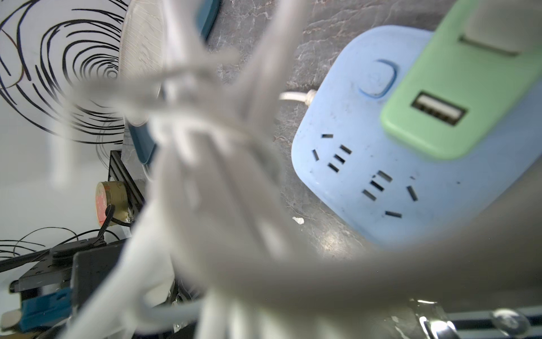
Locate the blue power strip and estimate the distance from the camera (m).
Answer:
(366,165), 0.109 m

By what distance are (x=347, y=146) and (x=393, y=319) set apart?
0.376 ft

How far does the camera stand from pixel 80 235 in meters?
0.564

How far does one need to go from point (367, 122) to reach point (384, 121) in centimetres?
5.0

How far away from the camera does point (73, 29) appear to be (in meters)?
0.378

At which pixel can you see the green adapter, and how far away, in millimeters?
[440,88], 55 millimeters

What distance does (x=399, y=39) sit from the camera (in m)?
0.100

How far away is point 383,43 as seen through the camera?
0.104 meters

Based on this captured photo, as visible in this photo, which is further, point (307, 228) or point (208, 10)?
point (208, 10)

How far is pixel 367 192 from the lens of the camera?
10.9cm

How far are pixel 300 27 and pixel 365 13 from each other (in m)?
0.053

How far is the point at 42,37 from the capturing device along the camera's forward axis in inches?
14.03

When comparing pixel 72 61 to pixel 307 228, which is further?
pixel 72 61

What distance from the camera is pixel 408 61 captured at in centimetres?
9.7

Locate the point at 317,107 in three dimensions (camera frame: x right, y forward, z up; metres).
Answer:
(0.035, 0.128, 0.038)

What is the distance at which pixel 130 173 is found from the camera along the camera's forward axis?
17.12 inches

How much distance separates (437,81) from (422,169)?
0.053 m

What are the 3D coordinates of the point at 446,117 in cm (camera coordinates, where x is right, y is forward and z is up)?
(5.2, 5.4, 1.3)

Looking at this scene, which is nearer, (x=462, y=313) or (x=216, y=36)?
(x=462, y=313)
